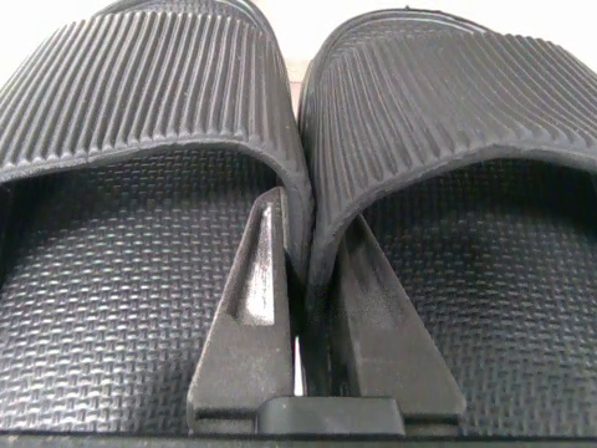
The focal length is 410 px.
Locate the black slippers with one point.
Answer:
[127, 137]

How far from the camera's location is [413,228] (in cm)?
13.4

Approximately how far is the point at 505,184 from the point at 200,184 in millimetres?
102

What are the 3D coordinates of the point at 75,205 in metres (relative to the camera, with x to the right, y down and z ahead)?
(-0.072, -0.006, 0.126)

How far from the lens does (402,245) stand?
0.430 ft

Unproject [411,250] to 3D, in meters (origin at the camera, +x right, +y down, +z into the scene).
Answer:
(0.035, 0.008, 0.131)

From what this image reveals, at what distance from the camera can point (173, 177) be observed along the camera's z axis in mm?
132

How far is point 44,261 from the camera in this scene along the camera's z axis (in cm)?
11.4

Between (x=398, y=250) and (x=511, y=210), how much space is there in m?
0.042

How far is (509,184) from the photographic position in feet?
0.458

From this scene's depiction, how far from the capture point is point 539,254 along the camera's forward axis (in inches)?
5.28

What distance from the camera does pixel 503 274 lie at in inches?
5.15

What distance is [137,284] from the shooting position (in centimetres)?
11.8

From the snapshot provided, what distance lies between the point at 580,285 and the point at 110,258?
0.478ft
